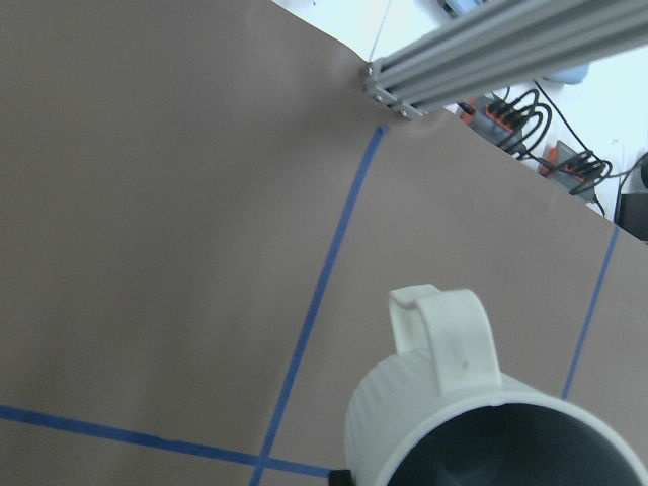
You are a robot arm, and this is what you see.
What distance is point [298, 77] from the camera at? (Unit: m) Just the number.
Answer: 0.442
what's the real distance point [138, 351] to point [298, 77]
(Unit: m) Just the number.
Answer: 0.285
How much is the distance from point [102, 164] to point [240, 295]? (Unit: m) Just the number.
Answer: 0.160
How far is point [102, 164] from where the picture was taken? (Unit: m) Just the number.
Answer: 0.379
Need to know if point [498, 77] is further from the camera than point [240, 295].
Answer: No.
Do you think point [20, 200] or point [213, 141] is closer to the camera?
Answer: point [20, 200]
